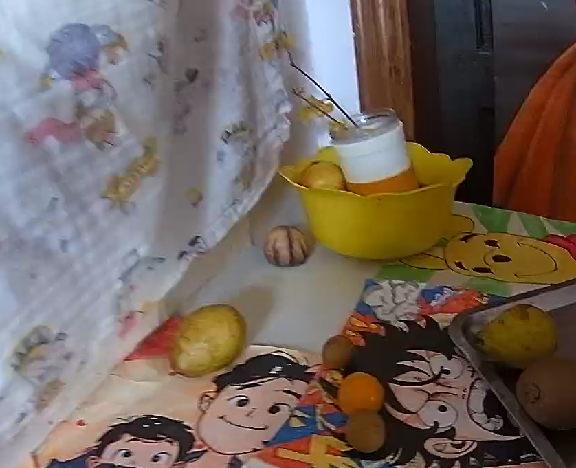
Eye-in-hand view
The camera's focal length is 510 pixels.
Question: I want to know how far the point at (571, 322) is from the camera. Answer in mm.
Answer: around 419mm

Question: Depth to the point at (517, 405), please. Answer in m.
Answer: around 0.325m

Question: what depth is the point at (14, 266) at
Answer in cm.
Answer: around 25.5cm

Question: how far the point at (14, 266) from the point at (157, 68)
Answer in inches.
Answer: around 7.1in

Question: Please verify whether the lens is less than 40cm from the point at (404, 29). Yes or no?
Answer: no

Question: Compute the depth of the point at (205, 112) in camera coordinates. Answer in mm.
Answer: around 474mm

